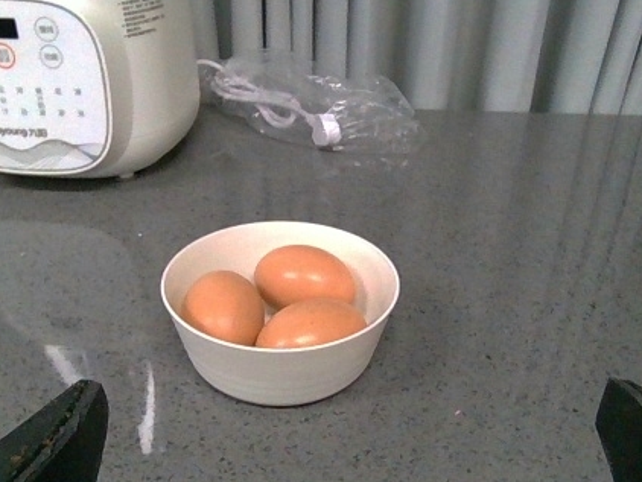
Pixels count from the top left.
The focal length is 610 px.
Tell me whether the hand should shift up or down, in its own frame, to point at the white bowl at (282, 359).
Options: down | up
down

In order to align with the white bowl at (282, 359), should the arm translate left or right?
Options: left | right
left

